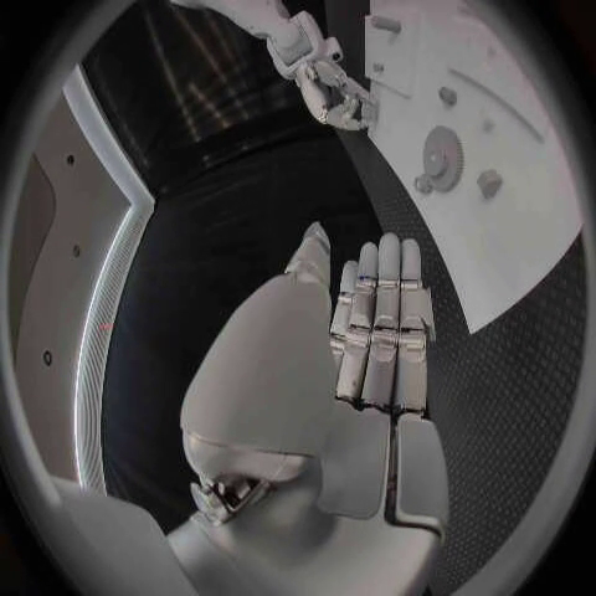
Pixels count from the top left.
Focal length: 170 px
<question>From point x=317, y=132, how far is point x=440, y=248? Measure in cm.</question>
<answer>151.4</answer>
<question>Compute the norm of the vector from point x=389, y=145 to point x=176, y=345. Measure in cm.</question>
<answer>99.3</answer>
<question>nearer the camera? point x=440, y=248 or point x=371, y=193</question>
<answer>point x=440, y=248</answer>
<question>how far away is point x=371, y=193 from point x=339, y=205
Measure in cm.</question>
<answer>48.1</answer>
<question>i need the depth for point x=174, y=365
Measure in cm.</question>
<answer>65.3</answer>
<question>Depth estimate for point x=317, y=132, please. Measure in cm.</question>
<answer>120.8</answer>
